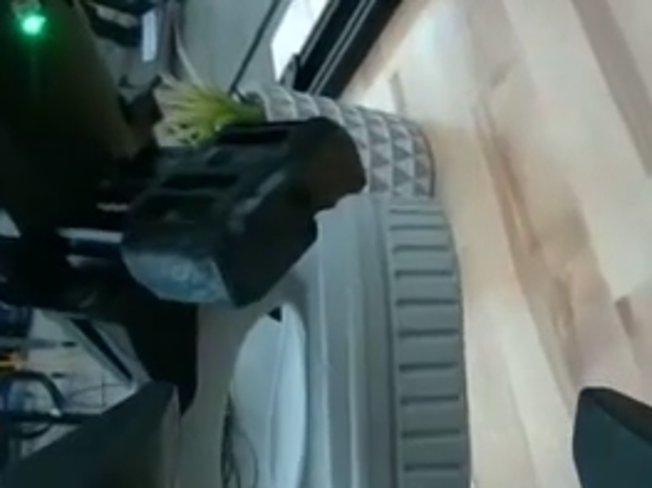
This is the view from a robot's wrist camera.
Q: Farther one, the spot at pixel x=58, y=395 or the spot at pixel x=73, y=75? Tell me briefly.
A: the spot at pixel x=58, y=395
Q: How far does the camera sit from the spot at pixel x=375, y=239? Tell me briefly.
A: 7.9 inches from the camera.
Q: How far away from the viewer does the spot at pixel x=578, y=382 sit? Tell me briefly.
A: Around 16.5 inches.
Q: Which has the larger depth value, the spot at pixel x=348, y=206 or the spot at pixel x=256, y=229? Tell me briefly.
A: Farther: the spot at pixel x=348, y=206
